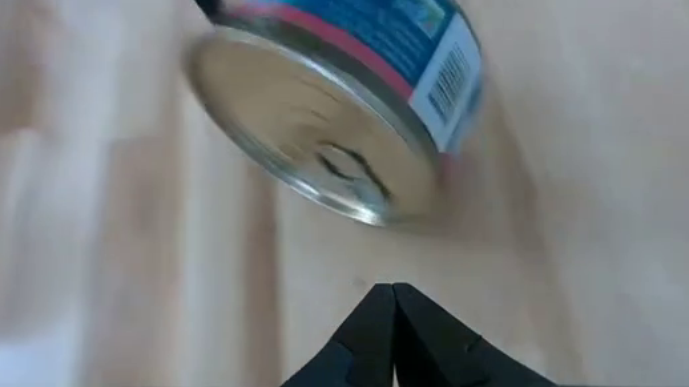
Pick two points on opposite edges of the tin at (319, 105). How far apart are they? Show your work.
Actual size ~ 8.4 cm
Endpoints: (204, 105), (475, 105)
Size in the image = 475 - 204 = 271 px
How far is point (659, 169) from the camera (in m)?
0.153
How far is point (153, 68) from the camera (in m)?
0.220
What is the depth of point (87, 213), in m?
0.197
